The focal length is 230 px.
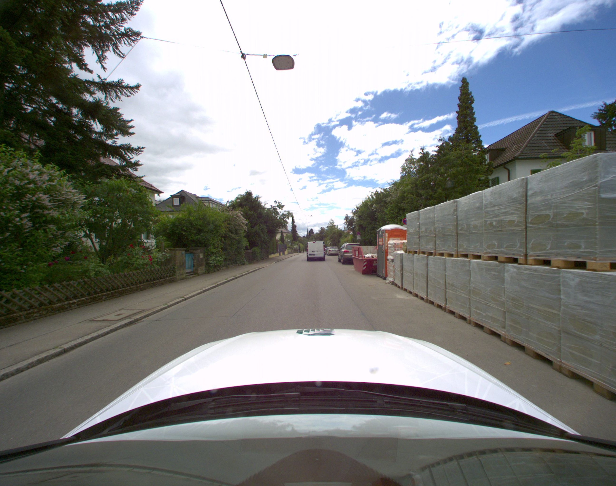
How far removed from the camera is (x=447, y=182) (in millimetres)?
13130

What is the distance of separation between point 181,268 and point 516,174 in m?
21.4

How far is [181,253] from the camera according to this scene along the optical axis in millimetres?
10206

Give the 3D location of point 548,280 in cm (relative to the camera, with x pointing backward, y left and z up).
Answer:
(-285, -292, -47)

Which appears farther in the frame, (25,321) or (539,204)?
(25,321)

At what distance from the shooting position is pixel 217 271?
13.7 m

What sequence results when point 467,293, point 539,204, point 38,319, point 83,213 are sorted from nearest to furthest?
point 539,204 → point 467,293 → point 38,319 → point 83,213

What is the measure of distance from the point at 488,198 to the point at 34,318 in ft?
29.9

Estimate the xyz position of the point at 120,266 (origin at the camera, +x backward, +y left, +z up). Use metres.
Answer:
(-7.99, 6.63, -0.86)

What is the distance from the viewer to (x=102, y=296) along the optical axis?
6350 mm

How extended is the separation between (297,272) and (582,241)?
11101mm

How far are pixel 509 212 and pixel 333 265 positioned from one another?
1363cm

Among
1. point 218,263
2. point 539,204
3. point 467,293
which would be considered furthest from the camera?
point 218,263

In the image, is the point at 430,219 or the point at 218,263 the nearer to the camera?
the point at 430,219

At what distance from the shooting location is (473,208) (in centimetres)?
430

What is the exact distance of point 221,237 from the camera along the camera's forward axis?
1529cm

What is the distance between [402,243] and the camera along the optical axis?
300 inches

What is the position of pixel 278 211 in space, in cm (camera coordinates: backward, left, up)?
(-2681, 391, 346)

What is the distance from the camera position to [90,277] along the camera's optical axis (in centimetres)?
647

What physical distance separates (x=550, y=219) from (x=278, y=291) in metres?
6.60

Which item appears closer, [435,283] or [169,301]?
[435,283]

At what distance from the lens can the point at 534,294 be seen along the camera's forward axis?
10.0 ft

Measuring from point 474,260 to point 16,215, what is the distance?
28.9ft
